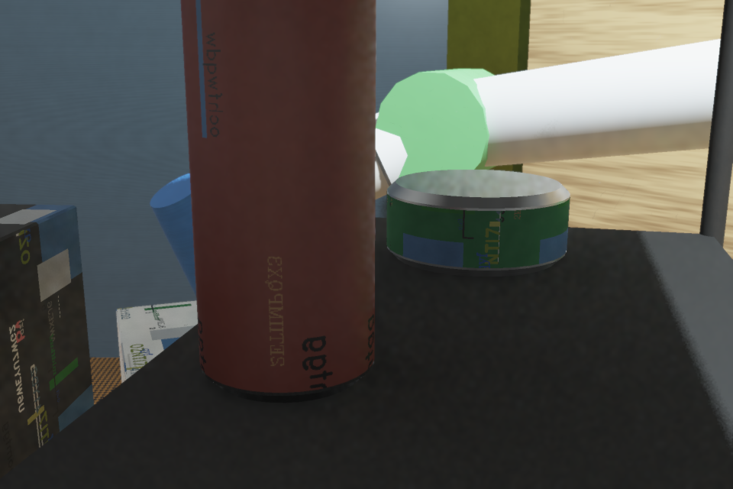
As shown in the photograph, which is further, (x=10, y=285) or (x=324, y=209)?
(x=10, y=285)

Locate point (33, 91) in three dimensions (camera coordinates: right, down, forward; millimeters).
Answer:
(-1048, -483, 2505)

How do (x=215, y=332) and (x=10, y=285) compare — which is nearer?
(x=215, y=332)

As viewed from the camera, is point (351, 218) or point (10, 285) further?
point (10, 285)

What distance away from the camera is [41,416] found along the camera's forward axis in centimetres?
27.9

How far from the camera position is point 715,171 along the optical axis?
1.345 feet

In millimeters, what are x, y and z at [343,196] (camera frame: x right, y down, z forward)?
(-6, -13, 212)

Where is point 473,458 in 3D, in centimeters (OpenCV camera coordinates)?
(2.6, 5.2, 19.4)

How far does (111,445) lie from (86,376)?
12.4cm

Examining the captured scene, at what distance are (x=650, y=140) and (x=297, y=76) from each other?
44.5cm

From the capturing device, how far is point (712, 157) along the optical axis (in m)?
0.410

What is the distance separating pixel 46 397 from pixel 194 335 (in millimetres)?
59

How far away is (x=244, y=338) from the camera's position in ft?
0.710

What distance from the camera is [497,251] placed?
1.109 feet

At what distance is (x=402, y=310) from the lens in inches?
11.86

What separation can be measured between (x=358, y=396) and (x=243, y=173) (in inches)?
2.85

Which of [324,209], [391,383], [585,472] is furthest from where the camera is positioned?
[391,383]

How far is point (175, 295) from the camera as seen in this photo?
2666 millimetres

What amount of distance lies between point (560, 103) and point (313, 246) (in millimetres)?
443

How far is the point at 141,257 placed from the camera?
8.646 ft

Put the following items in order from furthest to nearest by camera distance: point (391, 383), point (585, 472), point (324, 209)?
point (391, 383)
point (324, 209)
point (585, 472)

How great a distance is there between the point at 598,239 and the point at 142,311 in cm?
30.1

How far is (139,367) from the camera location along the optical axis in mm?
442
